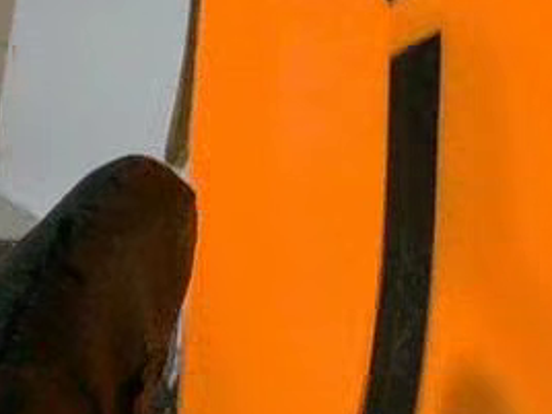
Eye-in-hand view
larger camera distance the spot at pixel (9, 386) or the spot at pixel (400, 116) - The spot at pixel (400, 116).
straight-line distance the spot at pixel (435, 246) to the spot at pixel (9, 386) - 90 millimetres.
larger camera distance the spot at pixel (454, 357) or the spot at pixel (415, 64) - The spot at pixel (415, 64).
the spot at pixel (361, 58) depth - 182 millimetres.
the spot at pixel (95, 320) camera range - 76 millimetres.
the spot at pixel (95, 320) → the spot at pixel (454, 357) length - 68 millimetres.
point-to-point distance the spot at pixel (400, 116)–the spot at pixel (415, 64) - 11 millimetres.
the spot at pixel (435, 246) distance to camera - 144 millimetres.
